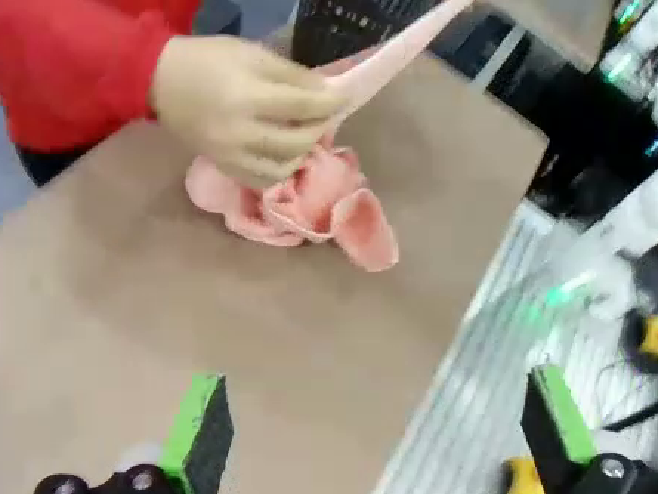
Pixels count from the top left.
Tell me the distance between the basket at <354, 6> and the towel at <300, 197>.

34.6 cm

What's the z-distance of the basket at <354, 6> from the camera?

82.2 cm

Taking point <96, 352> as the closer one, how much farther is point <598, 398>?

35.3 cm

Point <218, 80> and point <361, 346>: which of them is farther from the lens?

point <361, 346>

what depth is the towel at <300, 197> at

73.3 cm

At what distance from the camera does point <586, 182> appear?

234.2 cm

What's the 3D distance point <361, 346> to point <218, 80>?

44.3 cm

Distance of point <176, 274> from the lens?

69.7 cm

